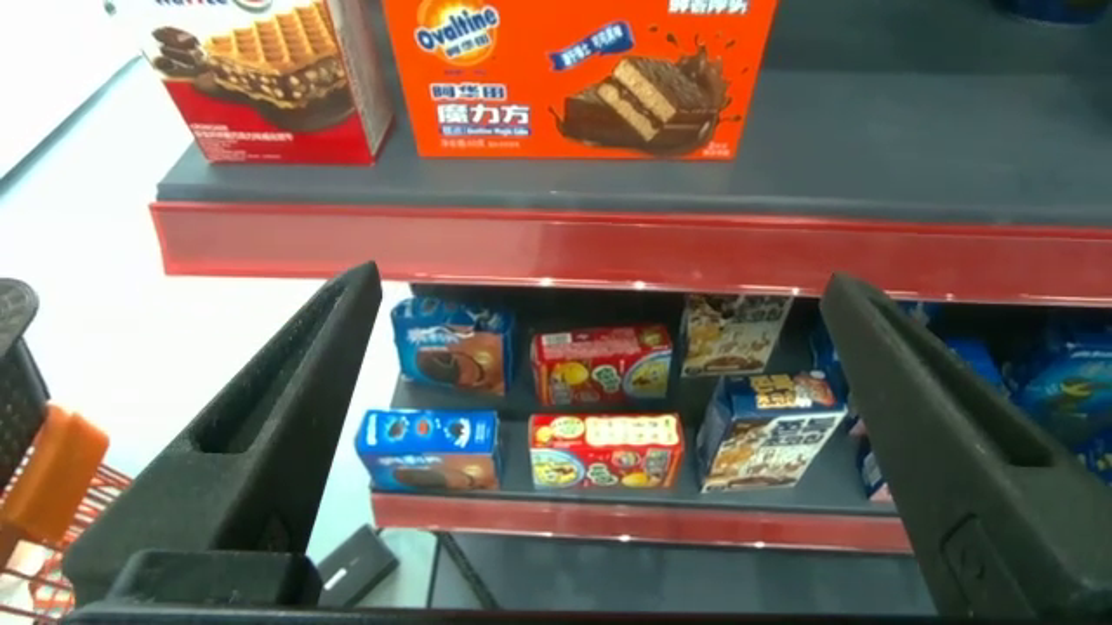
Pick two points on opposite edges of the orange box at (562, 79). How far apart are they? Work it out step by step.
Real span ≈ 16.8 cm
Edge pixels: (402, 79), (754, 79)
Span in pixels = 754 - 402 = 352 px
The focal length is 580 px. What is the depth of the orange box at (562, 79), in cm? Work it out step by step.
Depth = focal length · real span / span in pixels = 580 · 16.8 / 352 = 27.7 cm
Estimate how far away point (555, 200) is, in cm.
28.8
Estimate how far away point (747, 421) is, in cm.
48.7
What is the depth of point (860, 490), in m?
0.573
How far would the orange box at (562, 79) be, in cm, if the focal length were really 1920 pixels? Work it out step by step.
Depth = focal length · real span / span in pixels = 1920 · 16.8 / 352 = 91.6 cm
